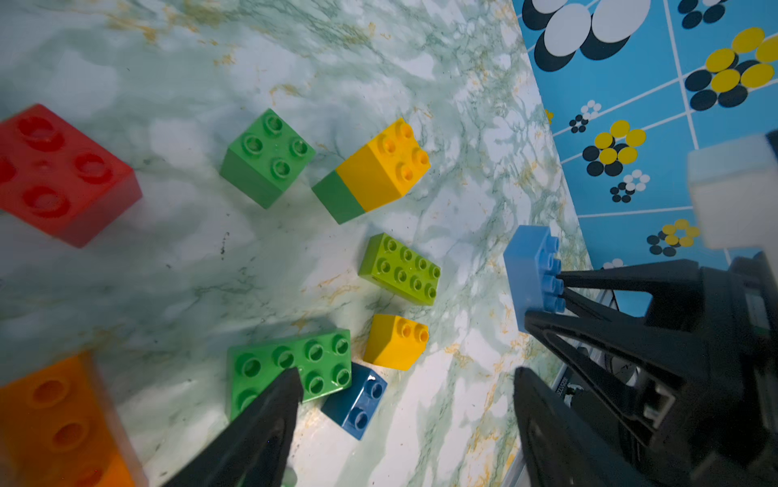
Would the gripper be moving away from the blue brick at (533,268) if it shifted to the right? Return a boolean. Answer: False
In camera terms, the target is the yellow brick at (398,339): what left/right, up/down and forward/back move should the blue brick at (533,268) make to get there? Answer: Left 7.6 cm, down 4.9 cm and forward 2.9 cm.
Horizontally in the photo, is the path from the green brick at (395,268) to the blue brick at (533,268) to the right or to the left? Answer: Right.
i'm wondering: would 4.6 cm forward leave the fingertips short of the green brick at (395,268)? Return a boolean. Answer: True
